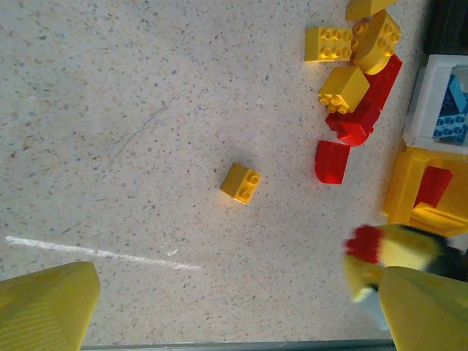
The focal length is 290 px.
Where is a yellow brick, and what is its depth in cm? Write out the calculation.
Pixel: (241, 182)
Endpoints: (233, 197), (248, 168)
Size in pixels = √((248 − 233)² + (197 − 168)²) = 33 px
Actual size ≈ 3.1 cm
Depth = focal length × actual size / size in pixels = 290 × 3.1 / 33 = 27.2 cm
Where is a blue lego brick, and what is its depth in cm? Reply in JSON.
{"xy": [454, 104], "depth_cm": 41.7}
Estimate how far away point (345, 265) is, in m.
0.267
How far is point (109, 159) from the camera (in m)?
0.228
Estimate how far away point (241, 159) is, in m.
0.292
